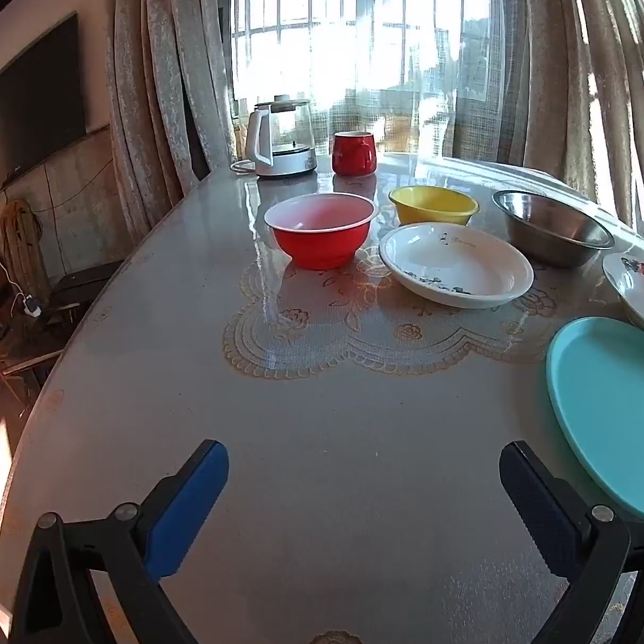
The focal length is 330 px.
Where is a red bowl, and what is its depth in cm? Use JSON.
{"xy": [322, 232], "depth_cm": 26.3}
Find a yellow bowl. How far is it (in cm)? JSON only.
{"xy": [440, 201], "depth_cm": 40.5}
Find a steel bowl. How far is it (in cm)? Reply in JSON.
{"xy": [532, 227], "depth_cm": 30.0}
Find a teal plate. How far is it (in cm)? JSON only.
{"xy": [624, 397], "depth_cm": 19.3}
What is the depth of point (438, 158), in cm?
74.5
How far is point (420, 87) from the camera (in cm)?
81.0
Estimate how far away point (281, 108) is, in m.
0.483
